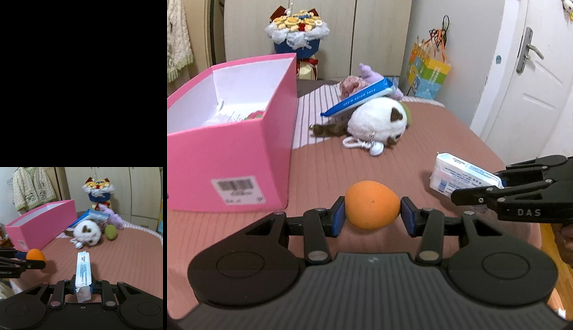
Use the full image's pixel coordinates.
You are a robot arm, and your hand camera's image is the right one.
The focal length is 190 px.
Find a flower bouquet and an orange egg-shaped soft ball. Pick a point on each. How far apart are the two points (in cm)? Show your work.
Flower bouquet: at (298, 32), depth ≈ 55.8 cm
Orange egg-shaped soft ball: at (372, 204), depth ≈ 13.3 cm
Offset in the image plane ≈ 57.2 cm
Depth offset = 55.8 - 13.3 = 42.5 cm
Distance = √(offset in the image plane² + depth offset²) = √(57.2² + 42.5²) = 71.3 cm
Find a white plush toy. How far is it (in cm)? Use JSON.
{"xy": [378, 119], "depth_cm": 25.5}
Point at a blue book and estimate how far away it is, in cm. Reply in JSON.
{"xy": [362, 97], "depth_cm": 27.0}
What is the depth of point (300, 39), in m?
0.571
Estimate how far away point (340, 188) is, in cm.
21.9
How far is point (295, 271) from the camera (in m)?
0.048
